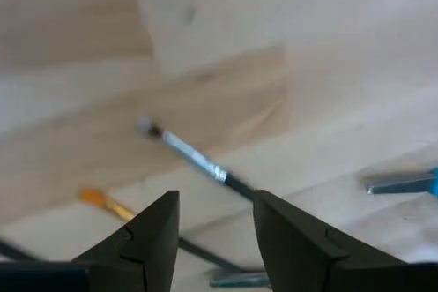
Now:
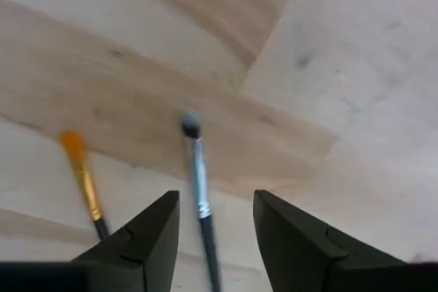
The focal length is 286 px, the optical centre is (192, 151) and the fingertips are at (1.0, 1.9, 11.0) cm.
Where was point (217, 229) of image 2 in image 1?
[246, 181]
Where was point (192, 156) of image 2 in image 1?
[172, 148]
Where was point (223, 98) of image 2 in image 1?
[156, 90]
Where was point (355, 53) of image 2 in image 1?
out of view
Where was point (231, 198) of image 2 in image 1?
[234, 152]
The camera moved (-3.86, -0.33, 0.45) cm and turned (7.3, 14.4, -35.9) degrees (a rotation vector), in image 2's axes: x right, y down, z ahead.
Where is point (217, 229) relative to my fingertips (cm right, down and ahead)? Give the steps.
In image 1: (246, 181)
Lens distortion: small
Without the rotation = (246, 181) rotated by (-7.3, -14.4, 35.9) degrees = (139, 221)
Parallax in x = 139 - 217 = -78 px
Pixels from centre = 139 - 192 = -53 px
Depth = (focal length * move right - pixels from centre * move ahead) / parallax = (286 * (-3.86) - (-53) * 0.45) / (-78) = (-1103.96 - (-23.85)) / (-78) = -1080.11 / (-78) = 13.8 cm
Right of the camera = (x - centre x) * depth / focal length = (217 - 192) * 13.8 / 286 = 1.2 cm
Down from the camera = (y - centre y) * depth / focal length = (229 - 151) * 13.8 / 286 = 3.8 cm
Offset = (right, down, depth) - fingertips = (1.2, 3.8, 13.8) - (1.0, 1.9, 11.0) = (0.2, 1.9, 2.8) cm
Between the fingers? no
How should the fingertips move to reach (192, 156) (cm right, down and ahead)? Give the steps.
In image 1: (172, 148)
Lens distortion: small
Without the rotation = (172, 148) rotated by (-7.3, -14.4, 35.9) degrees = (96, 149)
Parallax in x = 96 - 192 = -96 px
Pixels from centre = 96 - 192 = -96 px
Depth = (focal length * move right - pixels from centre * move ahead) / parallax = (286 * (-3.86) - (-96) * 0.45) / (-96) = (-1103.96 - (-43.2)) / (-96) = -1060.76 / (-96) = 11.0 cm
Right of the camera = (x - centre x) * depth / focal length = (192 - 192) * 11.0 / 286 = 0.0 cm
Down from the camera = (y - centre y) * depth / focal length = (156 - 151) * 11.0 / 286 = 0.2 cm
Offset = (right, down, depth) - fingertips = (0.0, 0.2, 11.0) - (1.0, 1.9, 11.0) = (-1.0, -1.7, 0.0) cm
Between the fingers? maybe
